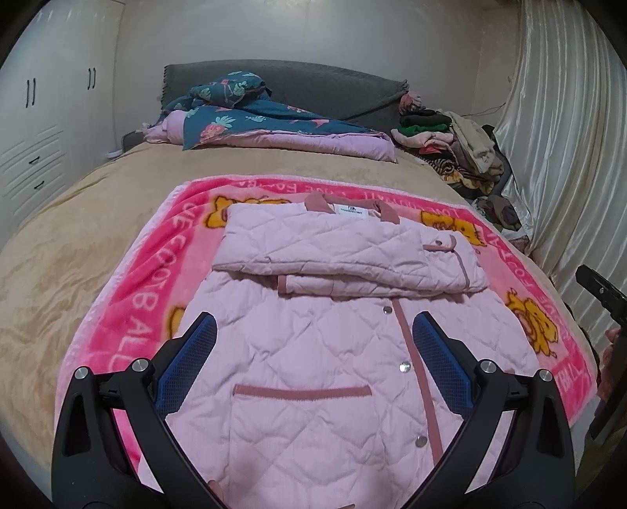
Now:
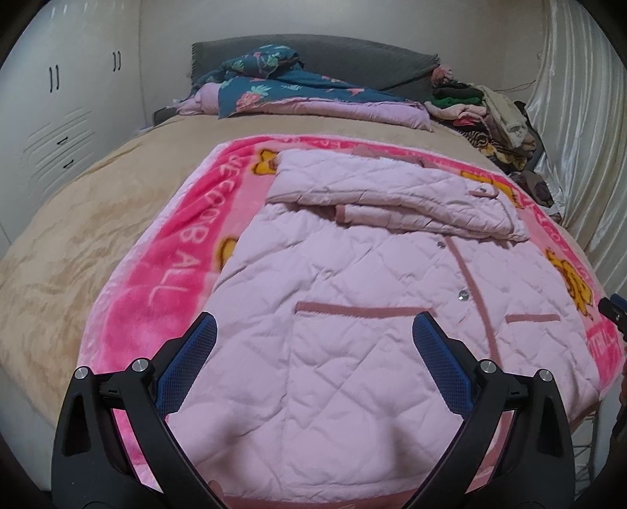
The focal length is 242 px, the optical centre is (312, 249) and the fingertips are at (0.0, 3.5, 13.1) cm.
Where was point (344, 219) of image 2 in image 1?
[285, 290]
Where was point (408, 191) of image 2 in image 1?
[353, 259]
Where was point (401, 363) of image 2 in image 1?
[330, 443]
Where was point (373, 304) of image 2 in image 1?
[307, 386]
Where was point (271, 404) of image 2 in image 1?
[216, 472]
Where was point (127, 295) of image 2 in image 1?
[89, 360]
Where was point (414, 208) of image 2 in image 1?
[358, 276]
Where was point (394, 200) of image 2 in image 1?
[337, 270]
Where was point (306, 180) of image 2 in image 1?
[250, 247]
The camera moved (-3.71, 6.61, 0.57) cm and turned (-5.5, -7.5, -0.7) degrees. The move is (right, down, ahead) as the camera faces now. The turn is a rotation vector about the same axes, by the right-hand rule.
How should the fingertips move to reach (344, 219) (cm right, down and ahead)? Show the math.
Same point in image 1: (285, 290)
Lens distortion: small
With the camera's turn undone = (285, 290) rotated by (5.5, 7.5, 0.7) degrees = (317, 266)
Parallax in y = 266 − 219 = 47 px
Pixels from centre = 266 − 249 = 17 px
Depth = (focal length × move down − pixels from centre × move ahead) / parallax = (242 × 6.61 − 17 × 0.57) / 47 = (1599.62 − 9.69) / 47 = 1589.93 / 47 = 33.8 cm
Right of the camera = (x − centre x) × depth / focal length = (344 − 312) × 33.8 / 242 = 4.5 cm
Down from the camera = (y − centre y) × depth / focal length = (219 − 249) × 33.8 / 242 = -4.2 cm
Offset = (right, down, depth) − fingertips = (4.5, -4.2, 33.8) − (0.0, 3.5, 13.1) = (4.5, -7.7, 20.7) cm
Would closing now pinch that exact spot? no
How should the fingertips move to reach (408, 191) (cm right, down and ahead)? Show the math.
Same point in image 1: (353, 259)
Lens distortion: too large to triangulate
Estimated depth ≈ 32.4 cm
Right of the camera ≈ 13.8 cm
Down from the camera ≈ -8.4 cm
Offset = (right, down, depth) − fingertips = (13.8, -8.4, 32.4) − (0.0, 3.5, 13.1) = (13.8, -11.9, 19.3) cm
Would closing now pinch that exact spot? no
